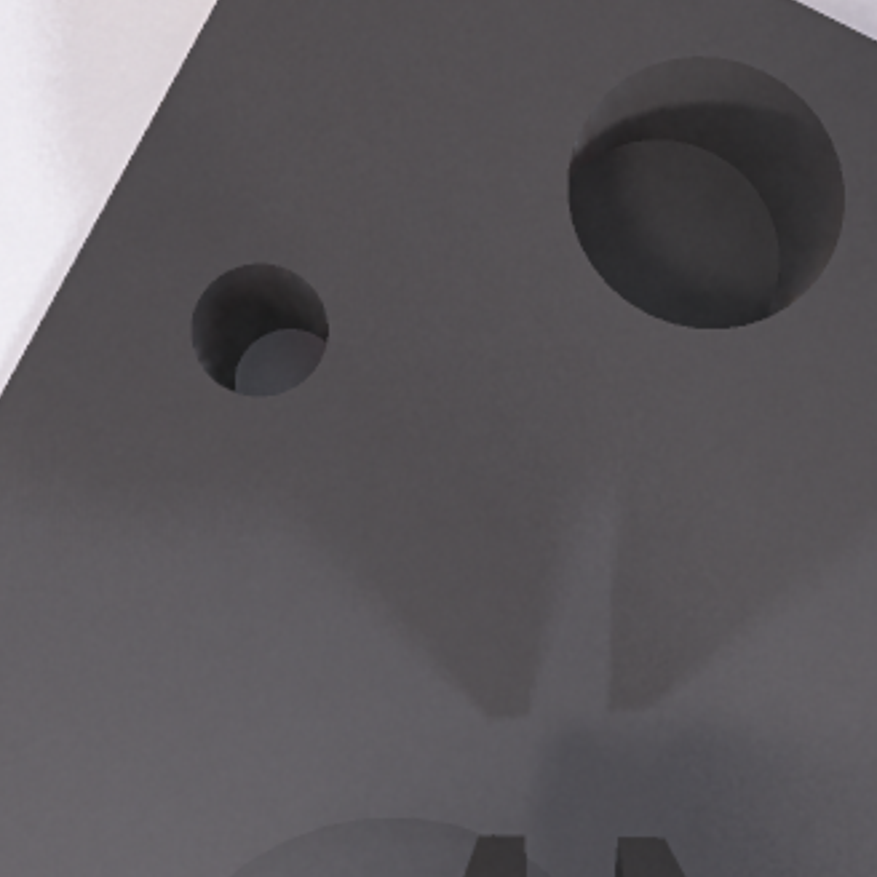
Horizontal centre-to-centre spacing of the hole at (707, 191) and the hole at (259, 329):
5.5 centimetres
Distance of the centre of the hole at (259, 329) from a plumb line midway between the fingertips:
6.5 centimetres
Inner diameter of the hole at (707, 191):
3.3 centimetres
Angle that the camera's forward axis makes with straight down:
8°
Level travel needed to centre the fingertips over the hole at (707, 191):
7.6 centimetres
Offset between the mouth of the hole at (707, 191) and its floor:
2.5 centimetres
